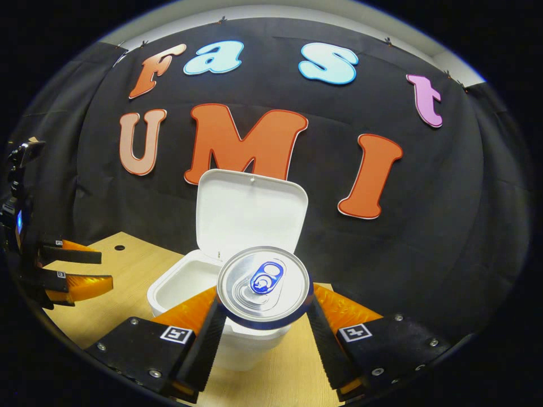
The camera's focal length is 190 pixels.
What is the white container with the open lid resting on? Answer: The white container is on a wooden table.
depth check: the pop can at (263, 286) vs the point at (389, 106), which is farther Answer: The point at (389, 106) is more distant.
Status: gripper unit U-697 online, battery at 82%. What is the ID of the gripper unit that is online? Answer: The gripper unit's ID is U-697.
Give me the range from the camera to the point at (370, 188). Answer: Close to 19.1 inches.
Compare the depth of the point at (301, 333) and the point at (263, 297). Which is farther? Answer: The point at (301, 333) is the more distant one.
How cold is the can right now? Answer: Can't tell from the photo.
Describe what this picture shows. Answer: A gripper with orange fingers holds a metal can in front of an open white bin on a wooden table, with colorful letters on a black curtain behind and another gripper at the left.
